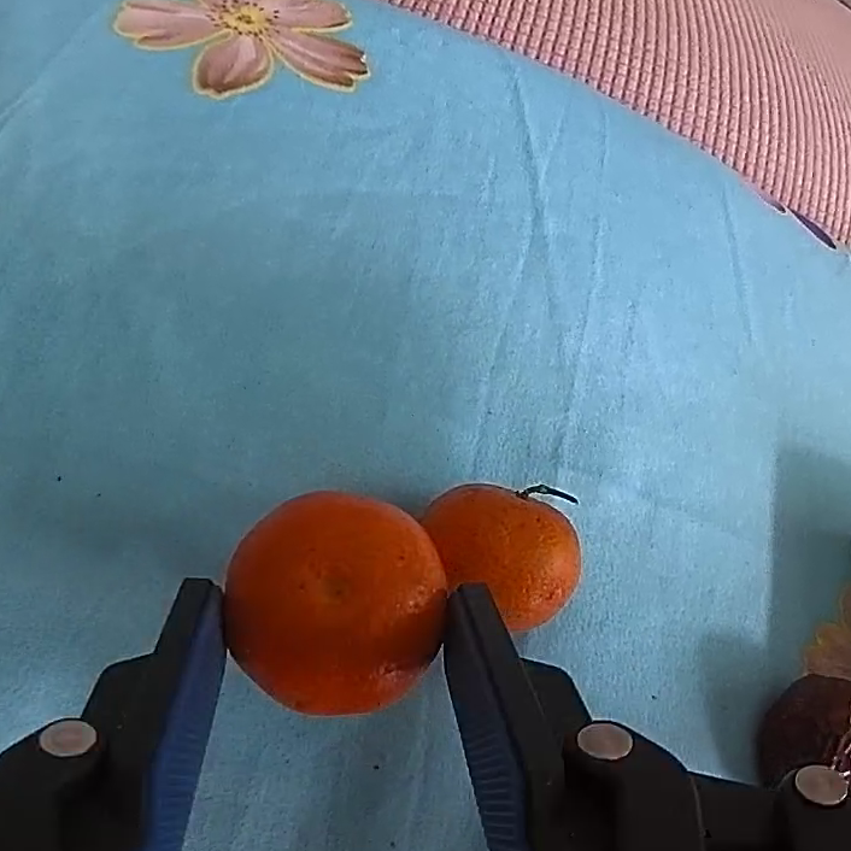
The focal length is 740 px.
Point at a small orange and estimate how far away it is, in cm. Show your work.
Pixel: (336, 586)
Endpoints: (335, 491), (335, 714)
Size in pixels = 714 − 491 = 223 px
Real size ≈ 3.6 cm
Distance = focal length × real size / size in pixels = 740 × 3.6 / 223 = 11.9 cm
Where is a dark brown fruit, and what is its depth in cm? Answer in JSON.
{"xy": [826, 716], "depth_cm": 14.3}
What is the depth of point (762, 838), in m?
0.061
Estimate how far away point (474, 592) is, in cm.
11.1
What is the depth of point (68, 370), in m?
0.161
